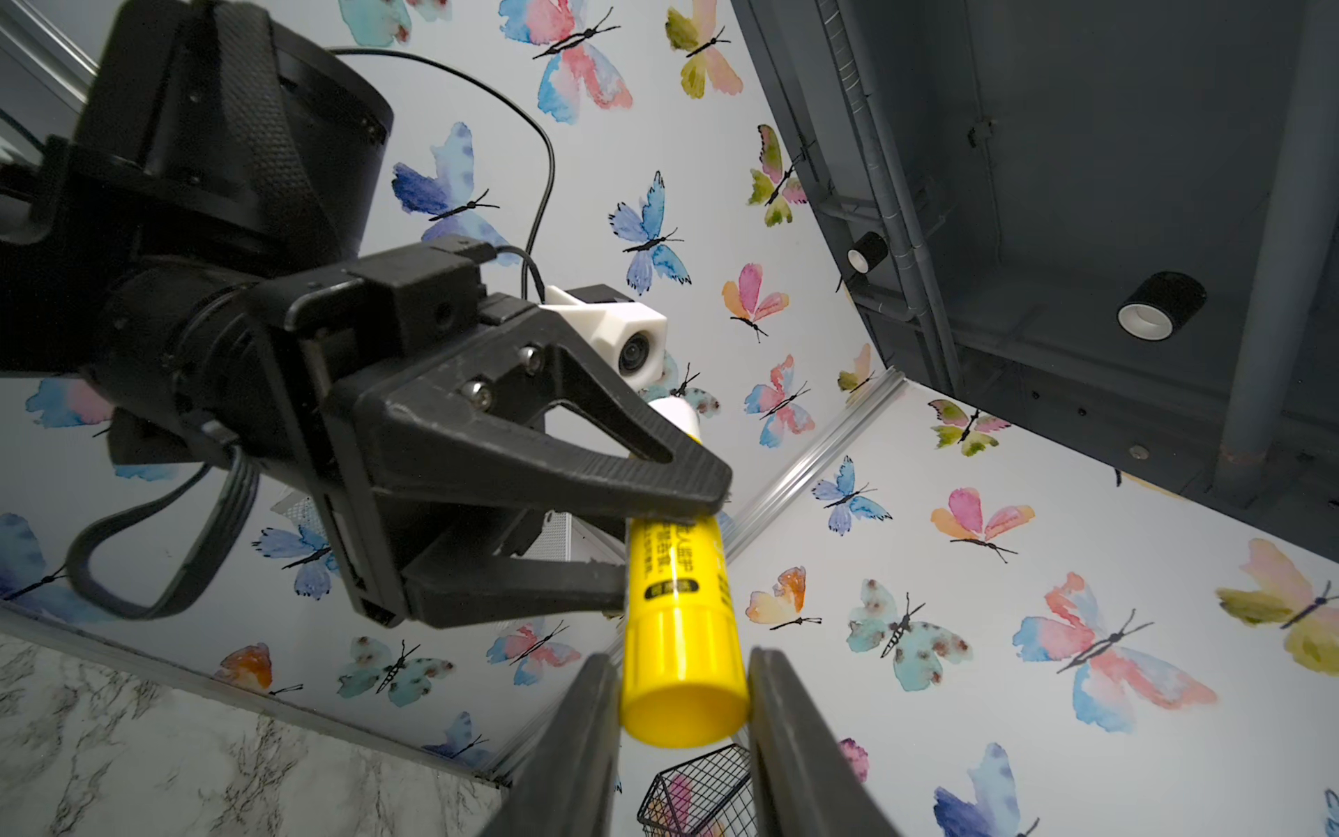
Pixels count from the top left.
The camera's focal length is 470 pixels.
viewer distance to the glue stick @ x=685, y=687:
7.7 cm
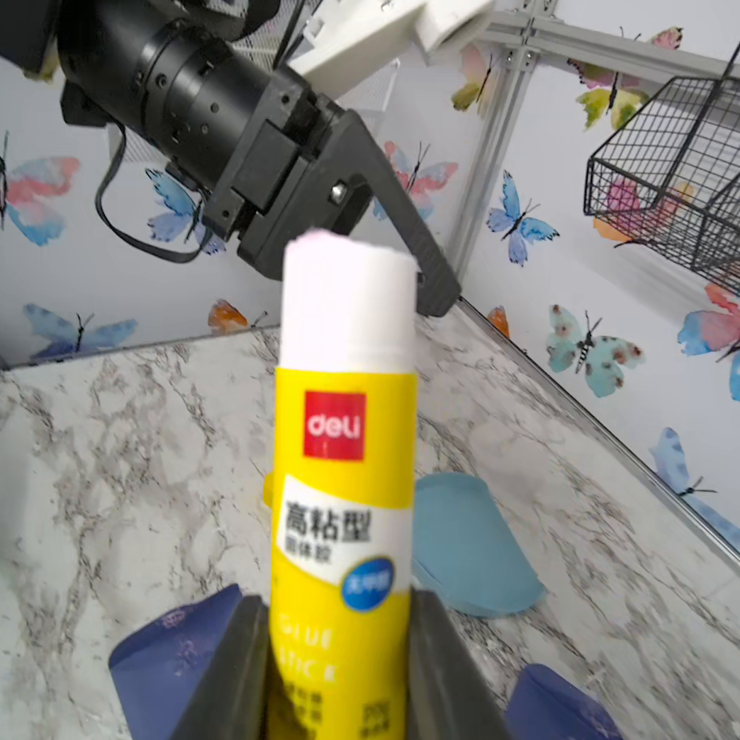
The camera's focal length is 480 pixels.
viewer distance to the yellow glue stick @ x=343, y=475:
6.5 cm
